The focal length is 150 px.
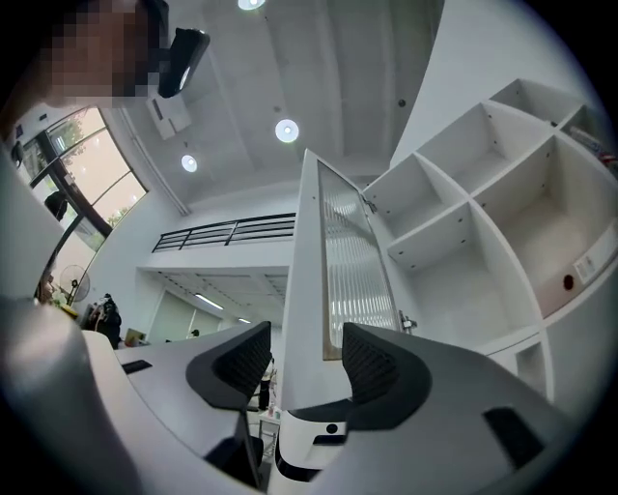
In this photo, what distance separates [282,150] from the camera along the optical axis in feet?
11.251

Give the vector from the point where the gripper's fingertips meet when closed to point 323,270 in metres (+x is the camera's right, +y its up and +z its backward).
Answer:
(0.033, 0.029, -0.096)

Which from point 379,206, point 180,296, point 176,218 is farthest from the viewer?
point 176,218

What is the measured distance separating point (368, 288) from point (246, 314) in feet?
18.964

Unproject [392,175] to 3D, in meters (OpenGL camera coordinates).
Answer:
(0.350, 0.311, -0.498)

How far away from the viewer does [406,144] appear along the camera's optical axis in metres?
1.361

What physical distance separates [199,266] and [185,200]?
3.245m

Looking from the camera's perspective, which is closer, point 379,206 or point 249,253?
point 379,206

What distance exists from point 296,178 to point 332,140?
1.477m

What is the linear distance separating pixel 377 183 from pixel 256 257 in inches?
75.23

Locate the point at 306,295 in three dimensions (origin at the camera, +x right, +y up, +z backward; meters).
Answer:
(0.001, -0.049, -0.164)

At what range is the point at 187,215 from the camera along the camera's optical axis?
3.743 meters

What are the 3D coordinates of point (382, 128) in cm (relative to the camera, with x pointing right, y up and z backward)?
(206.6, 333.8, -293.4)

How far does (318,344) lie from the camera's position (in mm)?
140

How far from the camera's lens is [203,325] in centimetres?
449.9

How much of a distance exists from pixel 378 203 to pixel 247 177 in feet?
14.517

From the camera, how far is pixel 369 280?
0.873 feet

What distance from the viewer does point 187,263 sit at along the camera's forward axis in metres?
2.273

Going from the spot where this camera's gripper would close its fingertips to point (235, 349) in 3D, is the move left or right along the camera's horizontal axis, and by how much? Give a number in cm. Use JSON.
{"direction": "left", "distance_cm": 2.6}

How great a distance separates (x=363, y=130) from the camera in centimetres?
310.1

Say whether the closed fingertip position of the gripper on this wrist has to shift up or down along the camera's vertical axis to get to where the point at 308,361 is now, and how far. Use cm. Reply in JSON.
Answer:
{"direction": "down", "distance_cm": 5.3}

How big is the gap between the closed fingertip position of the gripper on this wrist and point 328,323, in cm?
7.3

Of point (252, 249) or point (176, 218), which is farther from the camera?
point (176, 218)

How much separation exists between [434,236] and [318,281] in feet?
1.293

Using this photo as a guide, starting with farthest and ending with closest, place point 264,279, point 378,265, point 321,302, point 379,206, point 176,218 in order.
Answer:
point 176,218, point 264,279, point 379,206, point 378,265, point 321,302

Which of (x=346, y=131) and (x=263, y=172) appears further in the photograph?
(x=263, y=172)

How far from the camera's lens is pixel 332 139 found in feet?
10.999
